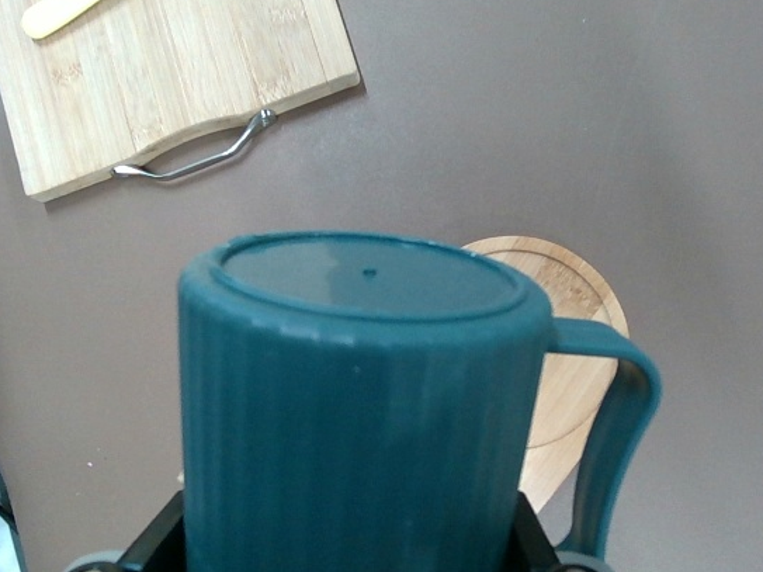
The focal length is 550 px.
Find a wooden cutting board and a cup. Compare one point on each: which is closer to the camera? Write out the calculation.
Wooden cutting board: pixel (172, 62), depth ≈ 35.8 cm
Cup: pixel (359, 368), depth ≈ 8.9 cm
Comparison: 8.9 < 35.8
Answer: cup
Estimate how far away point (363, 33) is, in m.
0.359
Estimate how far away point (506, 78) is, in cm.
34.6
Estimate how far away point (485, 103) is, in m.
0.347
